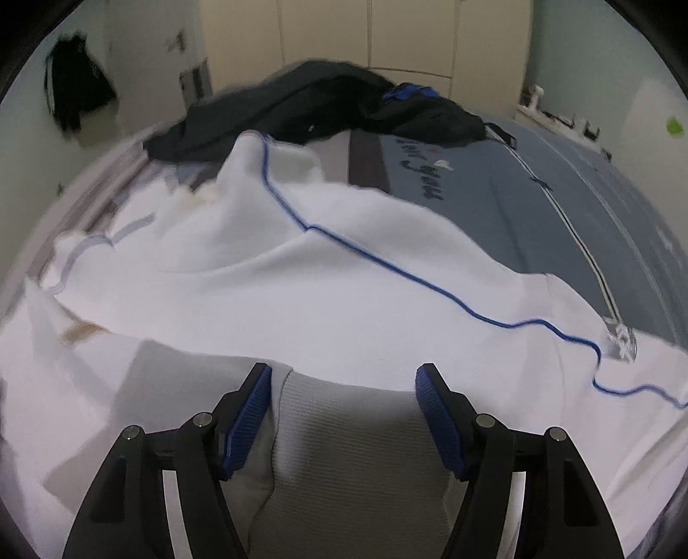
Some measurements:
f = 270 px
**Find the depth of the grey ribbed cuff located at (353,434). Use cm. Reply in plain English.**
That's 10.4 centimeters.

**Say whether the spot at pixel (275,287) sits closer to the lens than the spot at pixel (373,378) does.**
No.

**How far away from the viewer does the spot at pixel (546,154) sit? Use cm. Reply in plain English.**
That's 34.1 centimeters.

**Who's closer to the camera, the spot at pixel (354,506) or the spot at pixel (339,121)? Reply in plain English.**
The spot at pixel (354,506) is closest.

